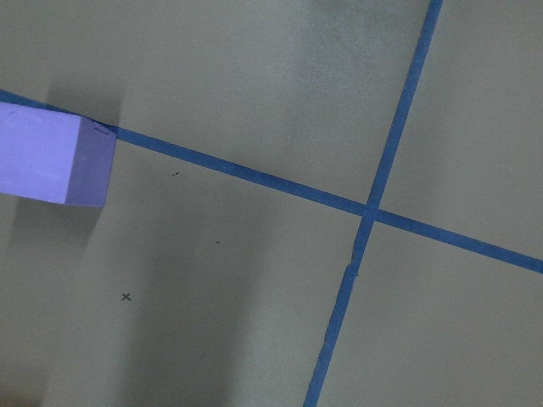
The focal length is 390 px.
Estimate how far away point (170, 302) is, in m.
0.317
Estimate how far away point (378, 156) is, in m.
0.322
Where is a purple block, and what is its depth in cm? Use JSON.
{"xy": [55, 154], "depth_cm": 26.1}
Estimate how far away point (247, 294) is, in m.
0.317
